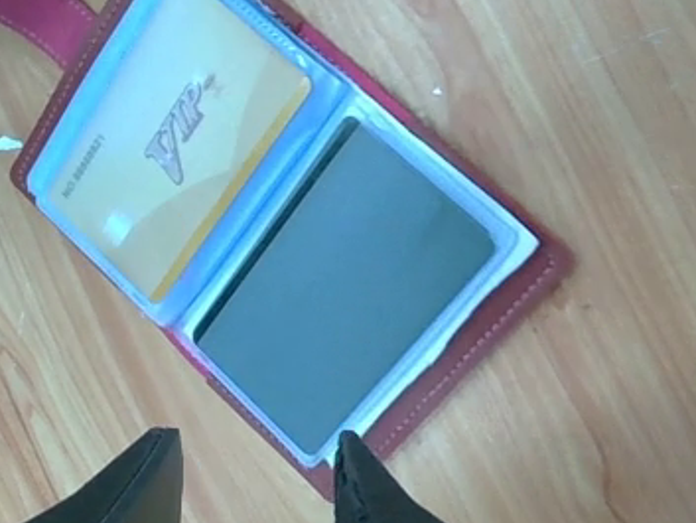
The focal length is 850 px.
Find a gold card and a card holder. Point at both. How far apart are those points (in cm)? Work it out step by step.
Gold card: pixel (208, 91), depth ≈ 24.8 cm
Card holder: pixel (336, 265), depth ≈ 24.3 cm
Offset in the image plane ≈ 6.3 cm
Depth offset = 24.8 − 24.3 = 0.5 cm
Total distance = √(offset in the image plane² + depth offset²) = √(6.3² + 0.5²) = 6.3 cm
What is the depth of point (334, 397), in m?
0.251
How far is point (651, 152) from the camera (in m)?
0.214
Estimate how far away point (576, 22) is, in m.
0.216
